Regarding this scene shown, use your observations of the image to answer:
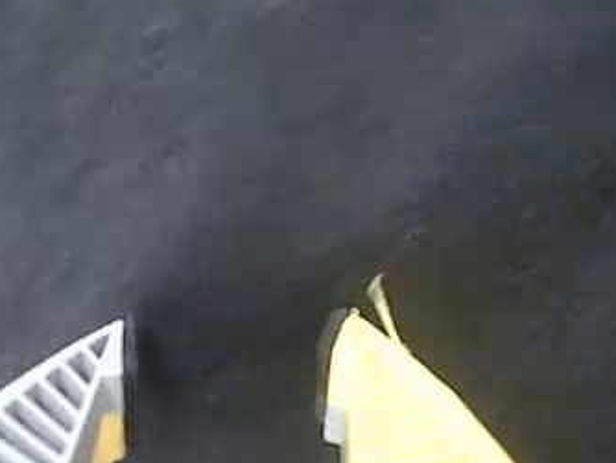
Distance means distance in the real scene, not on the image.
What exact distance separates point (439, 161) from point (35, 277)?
60mm

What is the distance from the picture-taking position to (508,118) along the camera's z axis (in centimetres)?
11.8

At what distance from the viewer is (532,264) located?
12.2 cm

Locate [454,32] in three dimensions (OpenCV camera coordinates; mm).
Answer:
(19, -26, 115)

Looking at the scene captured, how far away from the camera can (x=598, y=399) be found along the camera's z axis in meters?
0.127

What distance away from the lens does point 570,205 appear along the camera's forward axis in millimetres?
121

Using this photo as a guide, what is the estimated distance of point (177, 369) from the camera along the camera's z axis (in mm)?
124

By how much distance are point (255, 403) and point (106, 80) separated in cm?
5.2

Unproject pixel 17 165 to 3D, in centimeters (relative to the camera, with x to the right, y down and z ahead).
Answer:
(-4.2, -1.0, 11.6)

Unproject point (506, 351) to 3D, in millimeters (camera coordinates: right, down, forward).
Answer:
(28, 17, 125)

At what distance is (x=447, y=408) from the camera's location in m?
0.107

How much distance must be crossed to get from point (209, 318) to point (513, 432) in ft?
0.154

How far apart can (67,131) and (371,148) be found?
1.68 inches

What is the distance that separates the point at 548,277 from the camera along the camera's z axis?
0.123m

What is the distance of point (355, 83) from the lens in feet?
0.379

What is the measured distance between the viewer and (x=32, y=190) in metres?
0.117

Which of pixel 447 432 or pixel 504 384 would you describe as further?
pixel 504 384
